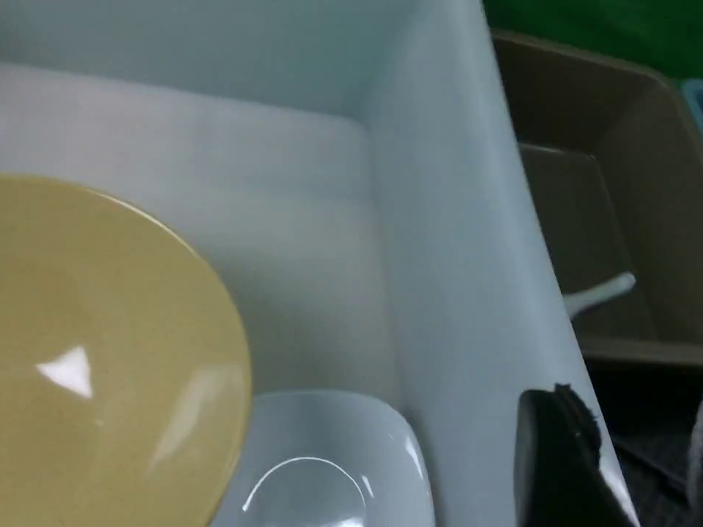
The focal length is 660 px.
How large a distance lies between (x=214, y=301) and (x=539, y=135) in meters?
0.410

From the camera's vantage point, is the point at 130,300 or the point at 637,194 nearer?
the point at 130,300

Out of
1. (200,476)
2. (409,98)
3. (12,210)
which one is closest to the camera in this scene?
(200,476)

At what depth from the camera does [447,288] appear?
0.392 metres

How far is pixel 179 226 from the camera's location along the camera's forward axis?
469mm

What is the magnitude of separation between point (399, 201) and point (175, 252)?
0.187 meters

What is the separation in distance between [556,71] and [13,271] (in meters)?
0.452

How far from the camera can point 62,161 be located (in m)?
0.479

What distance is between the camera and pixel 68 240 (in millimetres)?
352

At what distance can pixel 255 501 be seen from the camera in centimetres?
35.5

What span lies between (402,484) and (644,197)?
0.357 meters

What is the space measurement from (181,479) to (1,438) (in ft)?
0.355

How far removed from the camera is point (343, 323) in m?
0.456

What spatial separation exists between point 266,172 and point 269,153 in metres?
0.021

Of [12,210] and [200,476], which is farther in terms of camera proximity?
[12,210]

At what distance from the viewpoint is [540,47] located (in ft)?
1.834

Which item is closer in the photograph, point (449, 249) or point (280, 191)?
point (449, 249)

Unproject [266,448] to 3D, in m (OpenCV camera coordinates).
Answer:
(-0.047, 0.102, 0.365)

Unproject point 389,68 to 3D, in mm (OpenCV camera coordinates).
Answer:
(31, -155, 525)

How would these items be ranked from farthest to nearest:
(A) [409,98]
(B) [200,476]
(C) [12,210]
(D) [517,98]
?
(D) [517,98] > (A) [409,98] > (C) [12,210] > (B) [200,476]

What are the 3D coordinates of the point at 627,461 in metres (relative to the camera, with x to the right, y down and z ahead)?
(0.191, 0.137, 0.448)

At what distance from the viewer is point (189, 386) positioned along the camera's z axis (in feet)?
1.072

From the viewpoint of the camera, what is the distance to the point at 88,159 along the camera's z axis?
0.485 m
